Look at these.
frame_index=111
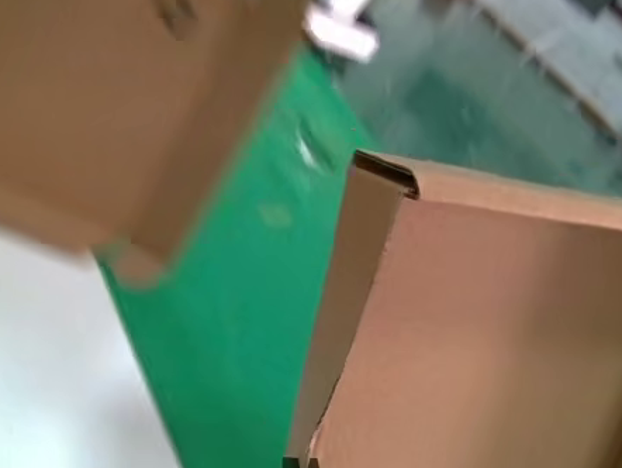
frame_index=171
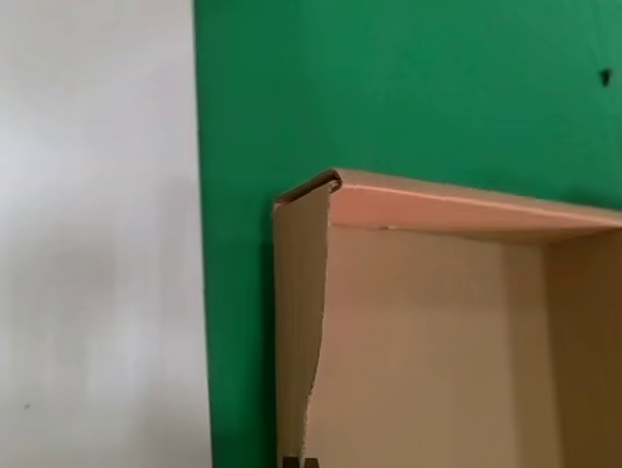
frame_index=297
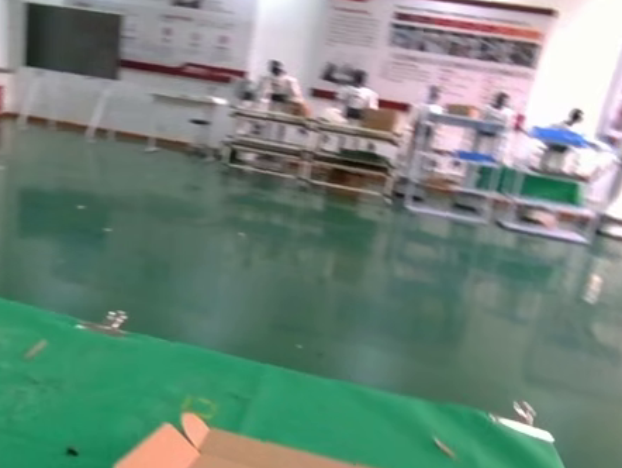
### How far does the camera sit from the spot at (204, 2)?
566 cm.

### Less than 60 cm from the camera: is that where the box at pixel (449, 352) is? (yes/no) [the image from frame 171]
yes

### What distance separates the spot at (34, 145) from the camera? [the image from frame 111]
The spot at (34, 145) sits about 42 cm away.

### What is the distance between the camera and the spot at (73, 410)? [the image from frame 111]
The camera is 36 cm from the spot at (73, 410).

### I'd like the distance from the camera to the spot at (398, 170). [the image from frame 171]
Roughly 31 cm.

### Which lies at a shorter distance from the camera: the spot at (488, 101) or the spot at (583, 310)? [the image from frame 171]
The spot at (583, 310).

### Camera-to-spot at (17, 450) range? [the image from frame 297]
50 cm or so.

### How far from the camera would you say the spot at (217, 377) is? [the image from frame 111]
The spot at (217, 377) sits about 45 cm away.

